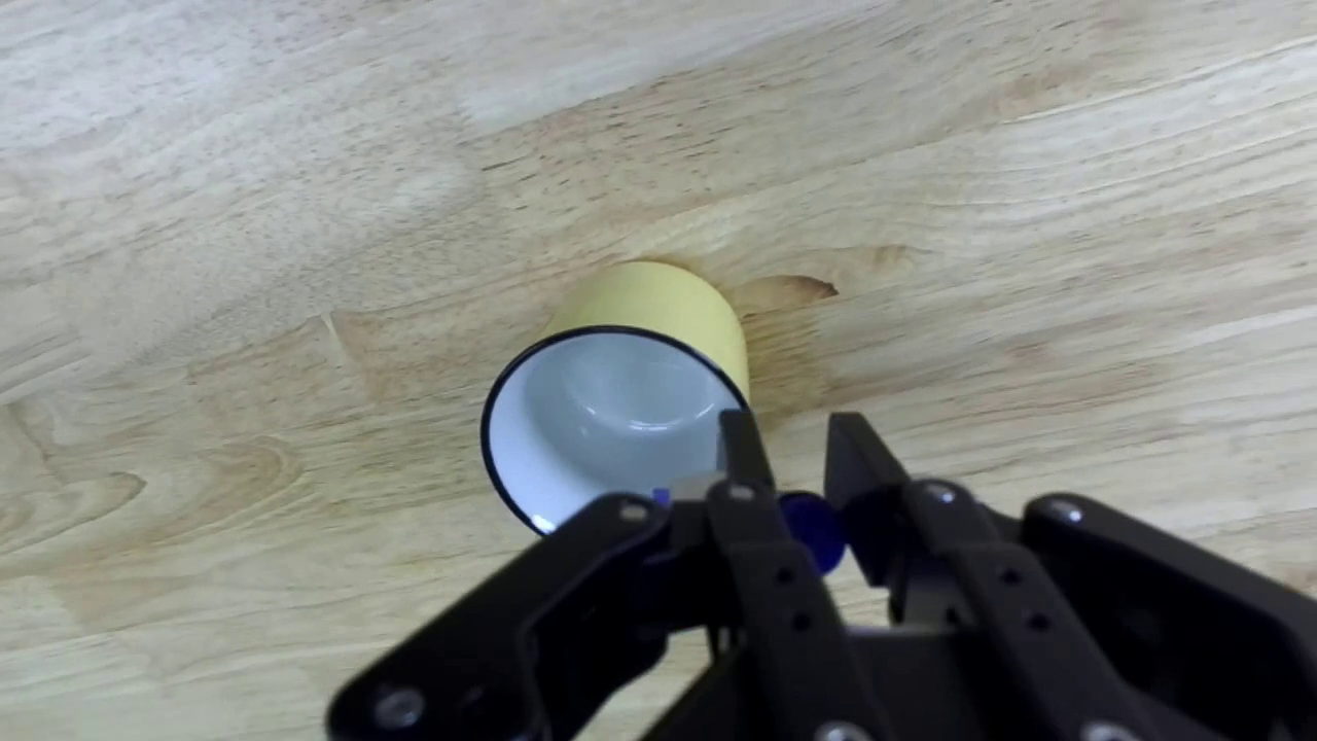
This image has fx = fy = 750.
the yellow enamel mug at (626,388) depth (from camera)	34 cm
